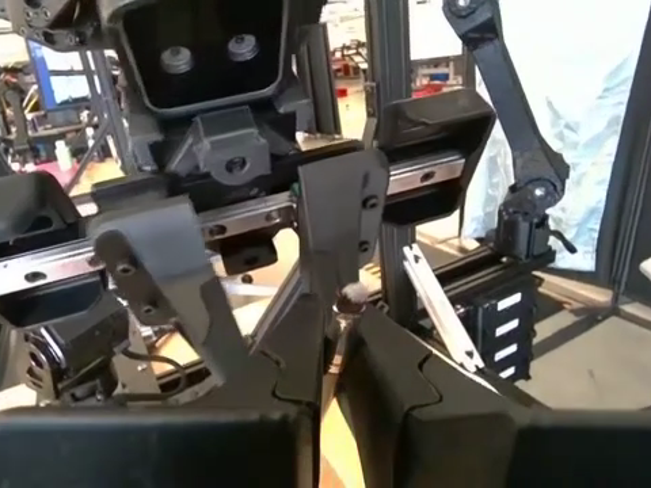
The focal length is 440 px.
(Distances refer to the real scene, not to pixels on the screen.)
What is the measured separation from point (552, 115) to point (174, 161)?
2192 millimetres

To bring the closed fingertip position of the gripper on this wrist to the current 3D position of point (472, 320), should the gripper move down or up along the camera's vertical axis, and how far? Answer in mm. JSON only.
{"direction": "down", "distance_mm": 85}

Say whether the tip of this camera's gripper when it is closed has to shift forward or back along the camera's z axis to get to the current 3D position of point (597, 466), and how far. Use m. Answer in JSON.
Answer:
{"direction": "back", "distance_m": 0.073}

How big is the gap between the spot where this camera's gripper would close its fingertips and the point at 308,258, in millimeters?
32

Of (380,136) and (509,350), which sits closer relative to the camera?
(380,136)

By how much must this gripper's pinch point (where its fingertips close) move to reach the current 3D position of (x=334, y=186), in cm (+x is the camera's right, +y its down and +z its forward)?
(0.0, -3.8, 2.6)

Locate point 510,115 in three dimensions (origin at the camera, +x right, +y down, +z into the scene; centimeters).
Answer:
(23.9, -16.6, 58.6)

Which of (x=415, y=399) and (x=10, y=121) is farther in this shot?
(x=10, y=121)

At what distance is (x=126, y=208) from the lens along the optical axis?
0.130 meters

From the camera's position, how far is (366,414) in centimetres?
7.9

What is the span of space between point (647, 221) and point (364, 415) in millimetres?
2178

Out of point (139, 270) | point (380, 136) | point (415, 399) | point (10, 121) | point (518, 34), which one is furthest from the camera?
point (10, 121)

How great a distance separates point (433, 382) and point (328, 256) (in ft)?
0.257

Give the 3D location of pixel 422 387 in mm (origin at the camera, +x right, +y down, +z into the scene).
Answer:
(14, 21, 64)

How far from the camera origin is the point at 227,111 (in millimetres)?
141

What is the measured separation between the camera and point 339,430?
0.420 m

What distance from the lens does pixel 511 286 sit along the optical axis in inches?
24.95

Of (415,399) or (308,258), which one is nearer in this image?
(415,399)

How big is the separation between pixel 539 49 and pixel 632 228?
85.3 cm

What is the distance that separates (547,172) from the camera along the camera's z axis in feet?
1.962

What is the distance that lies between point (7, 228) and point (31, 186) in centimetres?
1.5

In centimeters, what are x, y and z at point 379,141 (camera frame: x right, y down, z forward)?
(1.9, -3.7, 16.0)

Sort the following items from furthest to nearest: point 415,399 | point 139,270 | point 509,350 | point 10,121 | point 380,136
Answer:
1. point 10,121
2. point 509,350
3. point 380,136
4. point 139,270
5. point 415,399

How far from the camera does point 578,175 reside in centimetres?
198.7

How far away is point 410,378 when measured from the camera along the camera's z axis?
0.067 meters

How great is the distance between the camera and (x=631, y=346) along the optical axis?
1797 mm

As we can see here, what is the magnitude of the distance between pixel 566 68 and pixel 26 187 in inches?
86.69
